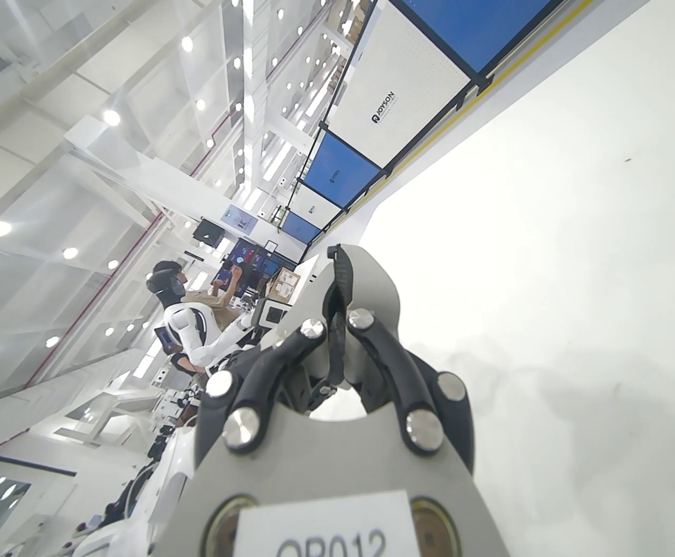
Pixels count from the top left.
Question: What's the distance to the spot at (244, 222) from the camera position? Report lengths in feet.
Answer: 12.2 ft

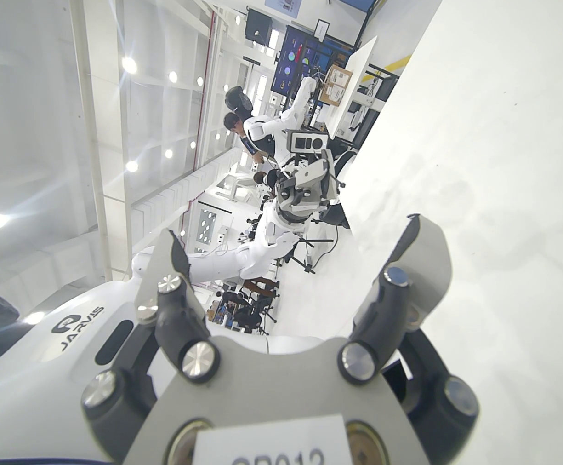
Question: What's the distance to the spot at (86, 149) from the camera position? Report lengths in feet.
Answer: 9.6 ft

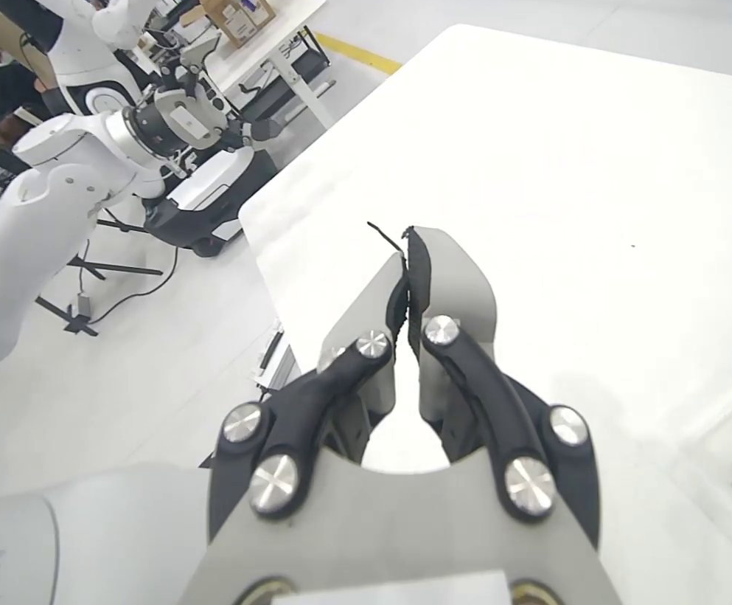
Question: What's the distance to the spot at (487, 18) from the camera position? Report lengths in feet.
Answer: 4.6 ft

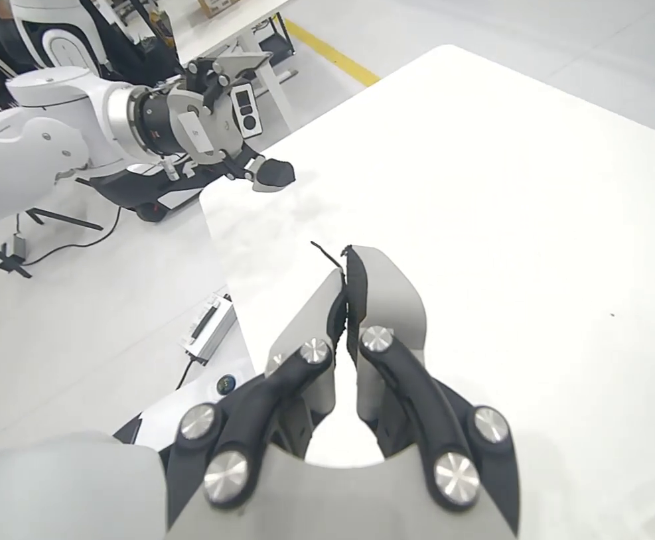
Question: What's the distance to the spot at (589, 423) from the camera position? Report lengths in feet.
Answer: 0.8 ft

